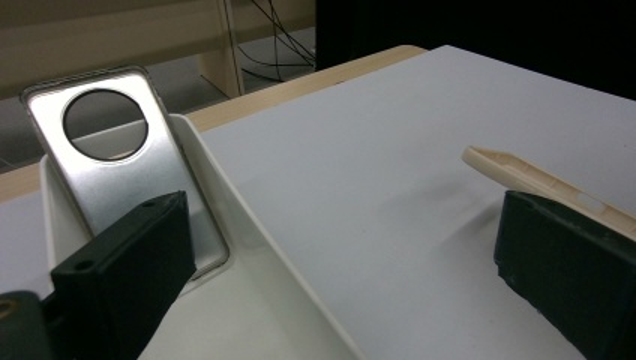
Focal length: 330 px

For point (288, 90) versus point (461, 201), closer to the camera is point (461, 201).
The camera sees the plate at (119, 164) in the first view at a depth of 23 cm.
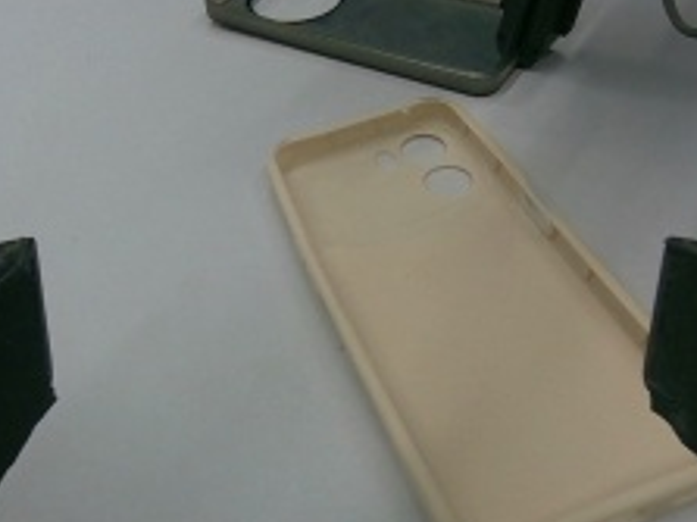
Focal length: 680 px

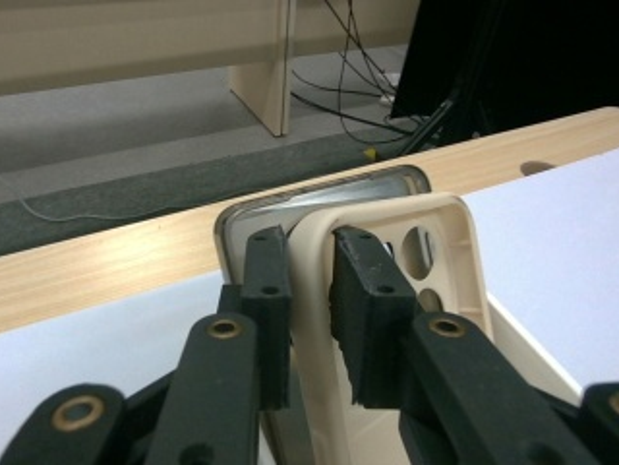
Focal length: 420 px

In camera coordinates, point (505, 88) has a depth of 135 cm.
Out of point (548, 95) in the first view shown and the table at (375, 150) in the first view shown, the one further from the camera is point (548, 95) in the first view shown.
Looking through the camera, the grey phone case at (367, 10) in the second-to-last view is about 35 cm away.
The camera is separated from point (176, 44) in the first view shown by 149 cm.
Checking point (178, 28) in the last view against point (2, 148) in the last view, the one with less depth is point (178, 28) in the last view.
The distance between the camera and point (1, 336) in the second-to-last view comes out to 8 cm.
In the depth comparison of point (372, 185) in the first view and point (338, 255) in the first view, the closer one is point (338, 255) in the first view.
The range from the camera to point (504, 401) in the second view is 19 cm.
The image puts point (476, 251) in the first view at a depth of 27 cm.
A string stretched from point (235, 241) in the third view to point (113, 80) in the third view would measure 147 cm.
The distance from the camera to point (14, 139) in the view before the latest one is 30 cm.
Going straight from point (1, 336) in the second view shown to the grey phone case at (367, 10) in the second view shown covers 30 cm.
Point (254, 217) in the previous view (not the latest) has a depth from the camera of 25 cm.
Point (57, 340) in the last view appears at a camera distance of 23 cm.
